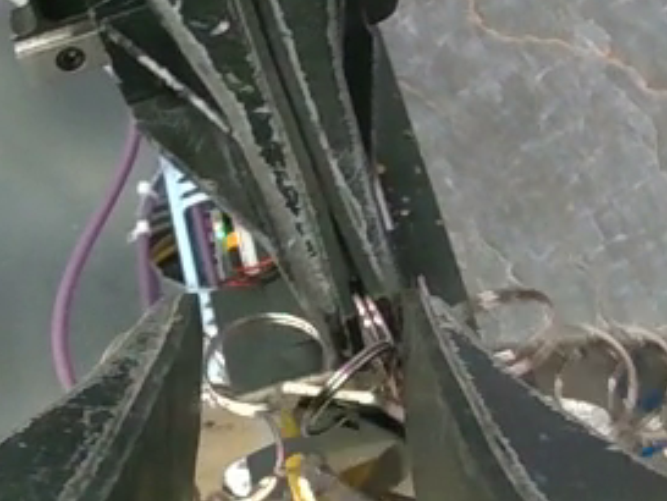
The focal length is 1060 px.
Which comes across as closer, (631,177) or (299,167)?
(299,167)

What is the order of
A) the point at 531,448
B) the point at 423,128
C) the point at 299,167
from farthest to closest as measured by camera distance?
the point at 423,128 → the point at 299,167 → the point at 531,448

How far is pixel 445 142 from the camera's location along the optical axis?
2.053 feet

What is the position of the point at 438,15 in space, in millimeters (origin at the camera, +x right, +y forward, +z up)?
(66, 658, 148)

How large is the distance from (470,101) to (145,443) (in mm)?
554

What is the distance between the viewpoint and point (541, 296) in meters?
0.576

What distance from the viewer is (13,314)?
657 mm

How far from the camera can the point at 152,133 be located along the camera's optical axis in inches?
7.94

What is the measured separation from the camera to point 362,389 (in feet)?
0.553

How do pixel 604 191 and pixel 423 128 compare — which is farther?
pixel 423 128

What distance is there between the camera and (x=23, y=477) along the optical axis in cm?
8.5

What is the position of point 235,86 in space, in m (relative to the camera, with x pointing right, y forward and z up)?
(-0.015, 0.156, 0.025)

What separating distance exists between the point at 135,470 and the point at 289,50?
0.083 meters

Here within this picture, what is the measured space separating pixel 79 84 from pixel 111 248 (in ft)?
0.417

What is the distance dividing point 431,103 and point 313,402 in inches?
19.14

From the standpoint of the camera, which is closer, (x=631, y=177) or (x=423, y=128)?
(x=631, y=177)

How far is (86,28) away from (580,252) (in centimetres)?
41.9

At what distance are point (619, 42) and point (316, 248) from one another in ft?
1.659

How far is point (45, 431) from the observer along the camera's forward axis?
0.096 meters

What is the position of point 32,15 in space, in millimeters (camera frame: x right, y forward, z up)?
(-61, 209, 47)

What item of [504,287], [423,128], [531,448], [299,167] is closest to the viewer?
[531,448]

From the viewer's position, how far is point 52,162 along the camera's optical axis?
69.0cm

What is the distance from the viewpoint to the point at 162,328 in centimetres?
12.9
